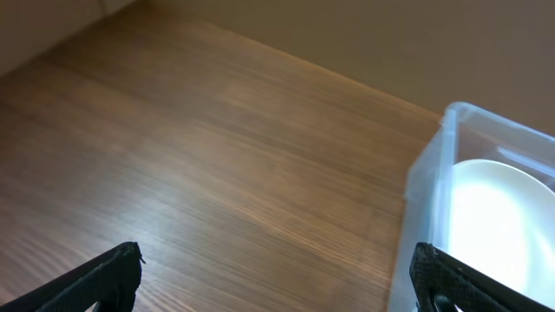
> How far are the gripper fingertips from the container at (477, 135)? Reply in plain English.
Around 419 mm, I'd say.
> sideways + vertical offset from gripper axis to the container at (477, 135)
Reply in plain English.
You'd move 283 mm right and 75 mm down.
